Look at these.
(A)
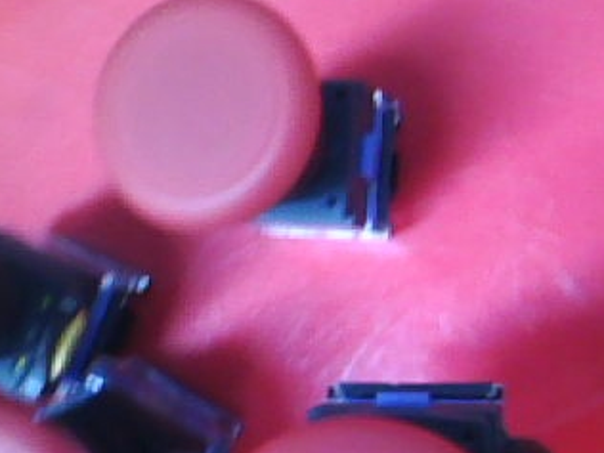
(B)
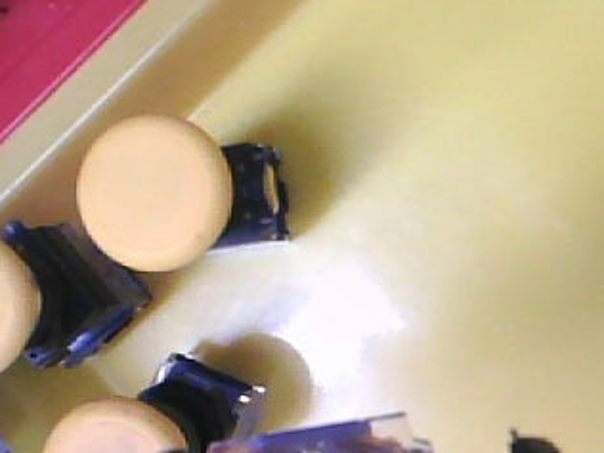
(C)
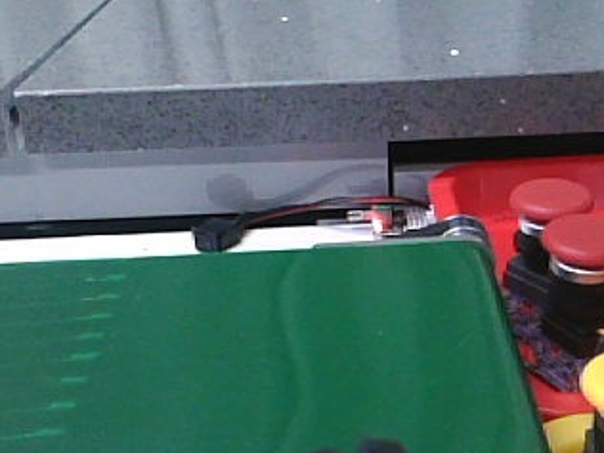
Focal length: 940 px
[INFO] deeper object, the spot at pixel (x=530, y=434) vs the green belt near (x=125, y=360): The green belt near (x=125, y=360).
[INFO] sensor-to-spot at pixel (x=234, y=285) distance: 15.4 inches.
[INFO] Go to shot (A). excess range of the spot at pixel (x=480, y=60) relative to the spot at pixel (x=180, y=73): 2.5 inches.
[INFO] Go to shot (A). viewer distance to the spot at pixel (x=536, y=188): 8.3 inches.
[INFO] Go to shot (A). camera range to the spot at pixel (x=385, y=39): 8.8 inches.
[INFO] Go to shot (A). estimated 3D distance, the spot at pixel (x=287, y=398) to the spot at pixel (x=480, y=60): 3.6 inches.
